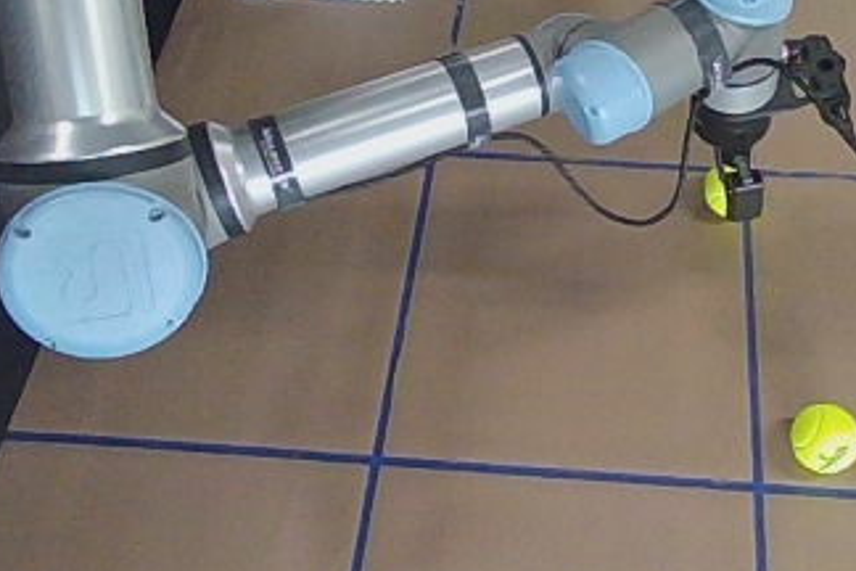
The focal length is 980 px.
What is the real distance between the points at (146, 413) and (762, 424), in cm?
66.2
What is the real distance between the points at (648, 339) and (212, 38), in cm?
74.5
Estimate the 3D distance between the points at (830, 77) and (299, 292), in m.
0.647
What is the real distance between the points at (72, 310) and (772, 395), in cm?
72.3
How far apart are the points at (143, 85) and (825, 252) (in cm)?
81.5
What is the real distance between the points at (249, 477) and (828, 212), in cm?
73.0
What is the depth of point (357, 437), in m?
1.035
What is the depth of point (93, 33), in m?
0.587
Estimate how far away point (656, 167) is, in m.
1.240
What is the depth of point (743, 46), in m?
0.739
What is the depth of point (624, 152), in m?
1.263
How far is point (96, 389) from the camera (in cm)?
106.7
